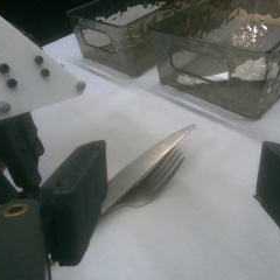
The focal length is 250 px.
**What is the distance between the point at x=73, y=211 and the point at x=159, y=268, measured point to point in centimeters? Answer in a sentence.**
My estimate is 13.4 cm.

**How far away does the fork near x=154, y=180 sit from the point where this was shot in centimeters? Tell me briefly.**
Approximately 23.3 cm.

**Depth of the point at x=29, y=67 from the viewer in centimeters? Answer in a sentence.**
I'd estimate 12.8 cm.

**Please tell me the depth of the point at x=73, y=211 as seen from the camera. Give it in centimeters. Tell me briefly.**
About 6.8 cm.

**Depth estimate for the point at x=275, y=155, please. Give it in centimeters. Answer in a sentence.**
It's roughly 8.5 cm from the lens.

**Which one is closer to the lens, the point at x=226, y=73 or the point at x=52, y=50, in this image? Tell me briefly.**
The point at x=226, y=73, I think.

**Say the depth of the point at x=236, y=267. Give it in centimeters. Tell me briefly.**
Close to 16.6 cm.

